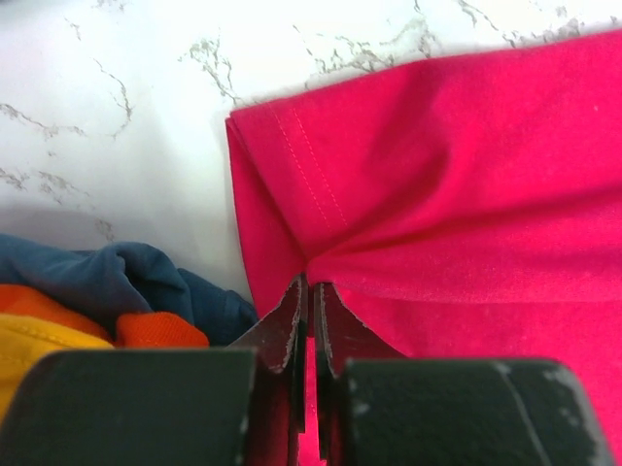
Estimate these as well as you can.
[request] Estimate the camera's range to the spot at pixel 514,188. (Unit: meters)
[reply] 0.146 m
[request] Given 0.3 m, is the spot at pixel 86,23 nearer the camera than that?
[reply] yes
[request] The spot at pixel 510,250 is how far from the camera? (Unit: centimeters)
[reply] 14.7 cm
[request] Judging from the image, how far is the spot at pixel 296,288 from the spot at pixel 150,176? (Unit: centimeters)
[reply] 8.3 cm
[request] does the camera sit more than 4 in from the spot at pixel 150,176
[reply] yes
